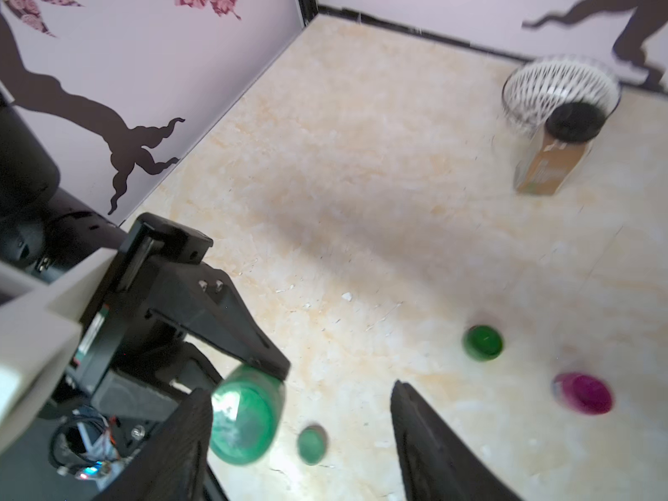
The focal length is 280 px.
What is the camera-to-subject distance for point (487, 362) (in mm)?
336

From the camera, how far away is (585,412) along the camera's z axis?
0.287m

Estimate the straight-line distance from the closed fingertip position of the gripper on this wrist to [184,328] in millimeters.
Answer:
68

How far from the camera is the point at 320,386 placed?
1.153 feet

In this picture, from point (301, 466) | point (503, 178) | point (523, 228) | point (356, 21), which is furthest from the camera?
point (356, 21)

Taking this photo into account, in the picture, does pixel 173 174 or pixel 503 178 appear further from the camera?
pixel 173 174

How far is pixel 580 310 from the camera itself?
341 millimetres

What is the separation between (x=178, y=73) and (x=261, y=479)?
661mm

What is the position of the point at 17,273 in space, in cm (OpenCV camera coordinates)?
(-10.0, 0.7, 7.7)

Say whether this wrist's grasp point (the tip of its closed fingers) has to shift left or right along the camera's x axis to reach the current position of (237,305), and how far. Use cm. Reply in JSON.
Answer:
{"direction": "left", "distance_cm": 4.8}

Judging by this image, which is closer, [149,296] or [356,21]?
[149,296]

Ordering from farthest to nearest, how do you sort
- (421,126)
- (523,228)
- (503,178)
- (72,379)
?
(421,126)
(503,178)
(523,228)
(72,379)

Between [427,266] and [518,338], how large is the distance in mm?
117

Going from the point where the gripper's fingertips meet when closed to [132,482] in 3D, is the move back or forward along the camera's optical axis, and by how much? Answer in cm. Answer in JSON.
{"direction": "back", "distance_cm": 4.1}

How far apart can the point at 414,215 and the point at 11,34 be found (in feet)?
2.027

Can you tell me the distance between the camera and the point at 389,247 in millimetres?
403

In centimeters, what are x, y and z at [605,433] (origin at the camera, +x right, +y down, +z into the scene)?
(24.8, 15.8, 30.1)

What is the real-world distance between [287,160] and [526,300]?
0.392 meters

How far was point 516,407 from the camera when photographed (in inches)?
12.48

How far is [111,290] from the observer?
0.124m

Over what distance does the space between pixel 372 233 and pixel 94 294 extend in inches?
13.44

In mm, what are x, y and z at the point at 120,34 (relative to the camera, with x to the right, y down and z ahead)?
(-365, -343, 424)

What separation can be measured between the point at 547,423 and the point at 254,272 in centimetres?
37.3

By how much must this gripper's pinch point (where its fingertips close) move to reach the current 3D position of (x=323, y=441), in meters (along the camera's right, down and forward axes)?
(-0.003, 0.155, 0.232)

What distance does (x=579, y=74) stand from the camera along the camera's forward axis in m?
0.394

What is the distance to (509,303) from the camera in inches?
13.94
